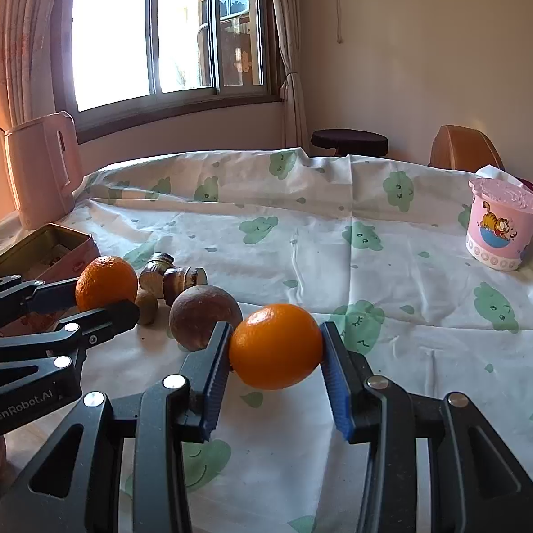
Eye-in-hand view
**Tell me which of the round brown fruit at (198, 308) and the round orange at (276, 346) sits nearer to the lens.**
The round orange.

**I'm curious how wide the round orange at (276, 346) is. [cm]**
3.7 centimeters.

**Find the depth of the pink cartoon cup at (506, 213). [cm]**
20.9 centimeters.

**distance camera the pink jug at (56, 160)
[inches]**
15.4 inches.

